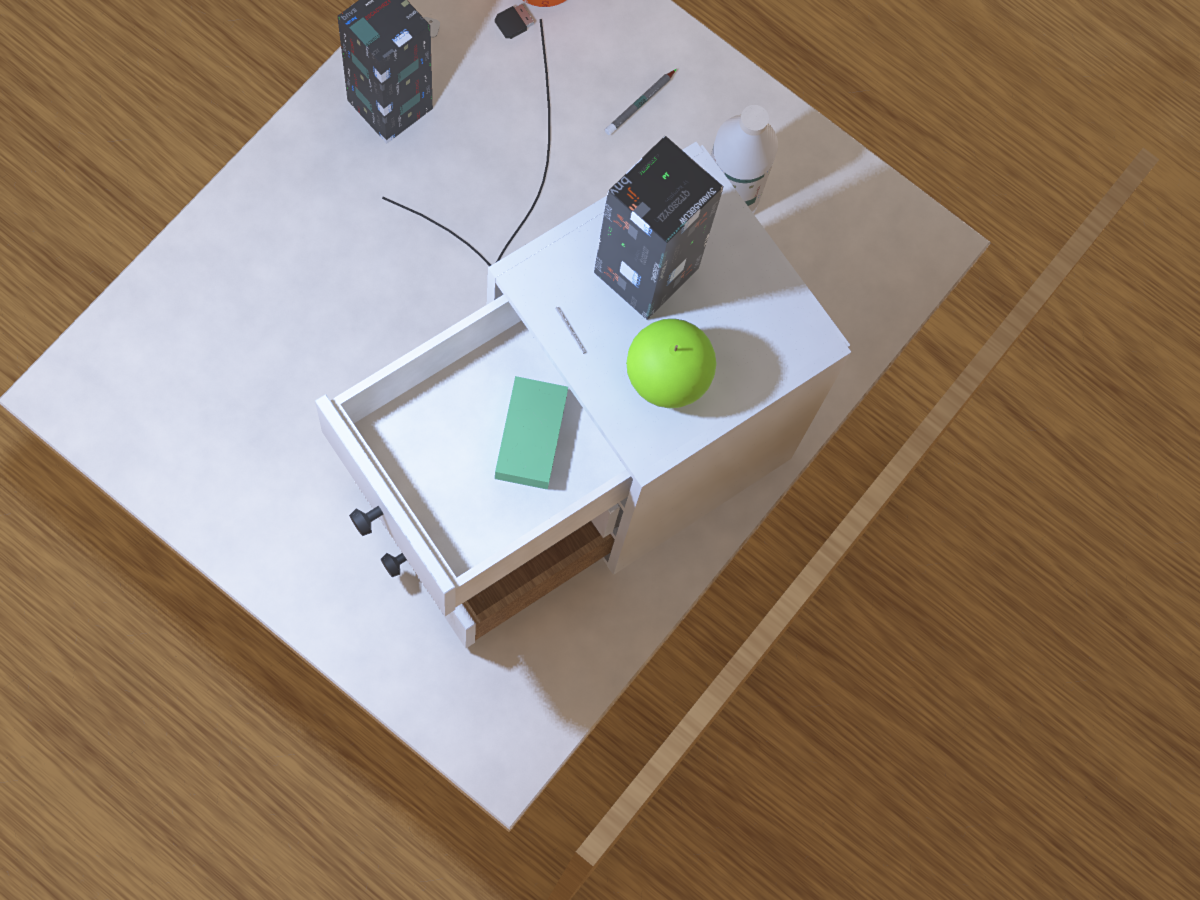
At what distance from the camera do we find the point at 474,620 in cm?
213.4

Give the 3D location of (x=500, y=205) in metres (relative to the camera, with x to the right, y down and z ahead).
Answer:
(-0.115, -0.283, 2.371)

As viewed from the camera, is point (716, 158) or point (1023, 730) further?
point (1023, 730)

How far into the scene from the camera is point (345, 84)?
235.4 centimetres

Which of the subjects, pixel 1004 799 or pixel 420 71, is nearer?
pixel 420 71

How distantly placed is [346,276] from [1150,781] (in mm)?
1388

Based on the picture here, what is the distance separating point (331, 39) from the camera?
3.151m

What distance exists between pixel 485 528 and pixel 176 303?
0.537m

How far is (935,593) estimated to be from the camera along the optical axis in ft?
9.736

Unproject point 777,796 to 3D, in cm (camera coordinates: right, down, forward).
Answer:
(24.9, 48.5, 287.0)

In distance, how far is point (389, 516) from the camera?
1916 mm

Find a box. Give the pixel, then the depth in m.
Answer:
[387, 64], 2.203 m

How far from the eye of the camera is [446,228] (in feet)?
7.728

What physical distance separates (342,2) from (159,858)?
132.0cm

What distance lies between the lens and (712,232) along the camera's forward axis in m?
1.980

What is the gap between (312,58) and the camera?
314.0 cm

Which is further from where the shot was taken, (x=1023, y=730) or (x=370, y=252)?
(x=1023, y=730)

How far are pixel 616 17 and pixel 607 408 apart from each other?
2.332 feet
